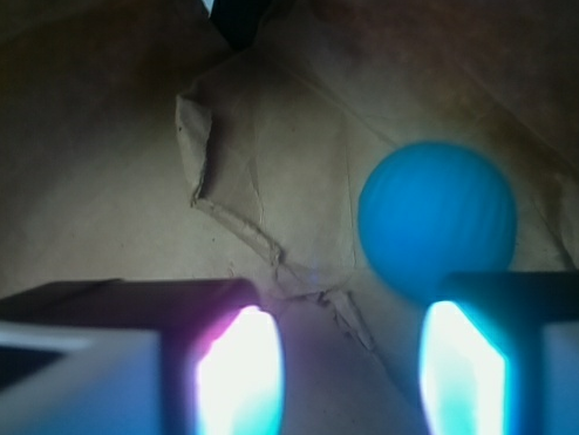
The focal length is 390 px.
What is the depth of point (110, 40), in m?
0.11
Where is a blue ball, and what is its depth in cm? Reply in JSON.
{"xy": [436, 217], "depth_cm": 9.0}
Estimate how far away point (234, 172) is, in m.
0.12
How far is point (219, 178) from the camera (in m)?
0.11
